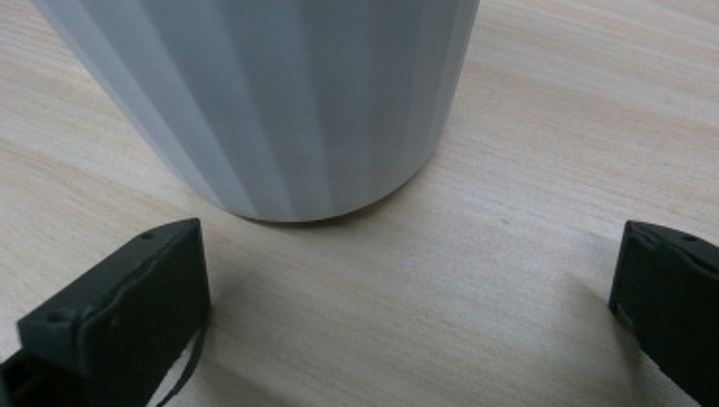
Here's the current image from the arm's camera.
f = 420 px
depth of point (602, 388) Estimated at 8.8cm.
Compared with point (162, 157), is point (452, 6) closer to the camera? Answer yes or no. yes
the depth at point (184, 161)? Close to 8.4cm.
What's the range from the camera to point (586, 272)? Roughly 10.1cm from the viewpoint.
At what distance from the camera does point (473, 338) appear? I'd estimate 9.4cm.
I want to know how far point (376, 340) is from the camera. Approximately 9.5cm.
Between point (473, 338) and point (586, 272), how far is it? Best guess: 3.3cm.
